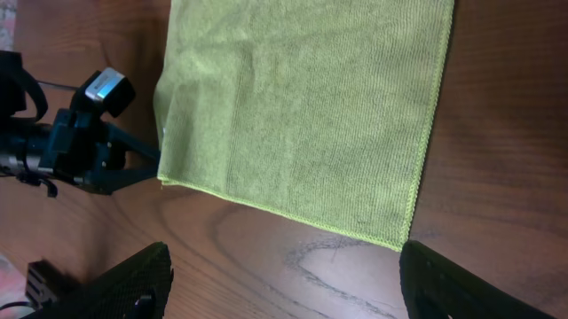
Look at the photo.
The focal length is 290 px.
end effector to the cloth near [298, 88] axial - 16 cm
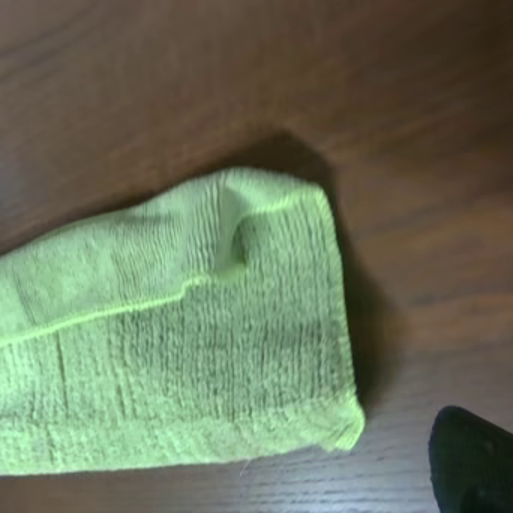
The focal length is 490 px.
end effector to the cloth near [137, 347] axial - 11 cm
